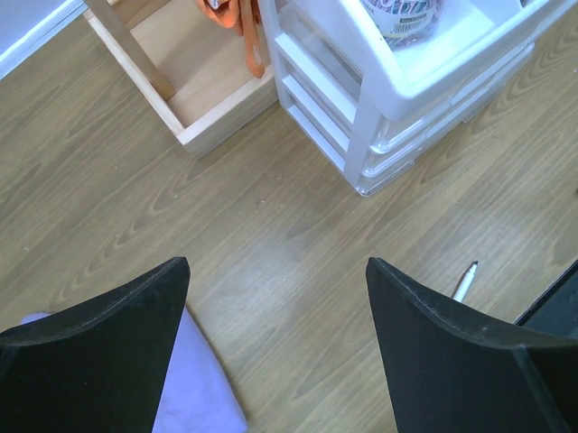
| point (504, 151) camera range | 0.429 meters |
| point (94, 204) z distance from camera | 0.460 meters |
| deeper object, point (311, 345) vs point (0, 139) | point (0, 139) |
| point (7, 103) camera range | 0.500 meters |
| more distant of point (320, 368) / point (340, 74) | point (320, 368) |
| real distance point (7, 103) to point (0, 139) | 0.055 meters |
